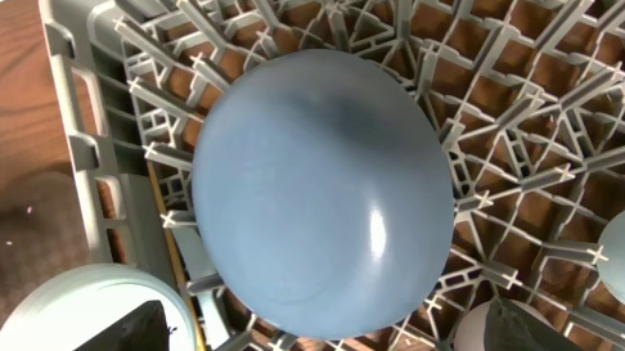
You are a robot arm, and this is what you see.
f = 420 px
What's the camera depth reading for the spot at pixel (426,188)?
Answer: approximately 22.6 centimetres
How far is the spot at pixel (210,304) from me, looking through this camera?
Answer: approximately 35.5 centimetres
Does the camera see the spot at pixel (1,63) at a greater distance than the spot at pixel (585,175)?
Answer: yes
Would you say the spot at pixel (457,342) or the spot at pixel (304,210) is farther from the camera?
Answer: the spot at pixel (457,342)
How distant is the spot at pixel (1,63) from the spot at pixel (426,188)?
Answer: approximately 47.2 centimetres
